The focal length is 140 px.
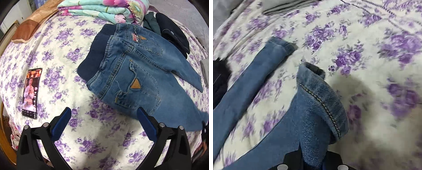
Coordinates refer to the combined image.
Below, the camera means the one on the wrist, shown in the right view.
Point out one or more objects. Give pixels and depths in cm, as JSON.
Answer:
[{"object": "jeans", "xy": [318, 111], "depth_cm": 10.0}]

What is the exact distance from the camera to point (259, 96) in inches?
10.14

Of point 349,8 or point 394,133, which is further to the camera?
point 349,8

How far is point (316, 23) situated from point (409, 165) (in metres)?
0.304

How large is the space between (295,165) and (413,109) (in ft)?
0.435

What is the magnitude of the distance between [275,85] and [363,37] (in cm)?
18.0

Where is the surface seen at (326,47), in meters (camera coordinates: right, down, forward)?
(0.015, -0.066, 0.234)

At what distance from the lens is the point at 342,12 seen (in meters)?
0.267

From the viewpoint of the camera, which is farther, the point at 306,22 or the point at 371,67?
the point at 306,22

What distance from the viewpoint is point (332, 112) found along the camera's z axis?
102mm

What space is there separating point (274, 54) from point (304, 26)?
0.101 meters

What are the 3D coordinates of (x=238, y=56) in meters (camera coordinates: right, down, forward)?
(-0.271, -0.108, 0.411)

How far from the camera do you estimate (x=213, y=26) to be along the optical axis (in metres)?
0.421

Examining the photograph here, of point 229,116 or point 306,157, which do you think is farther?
point 229,116

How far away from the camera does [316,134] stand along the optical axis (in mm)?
91

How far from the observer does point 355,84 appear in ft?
0.569

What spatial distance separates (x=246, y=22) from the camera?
1.383 feet

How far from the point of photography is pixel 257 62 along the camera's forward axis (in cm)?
31.1
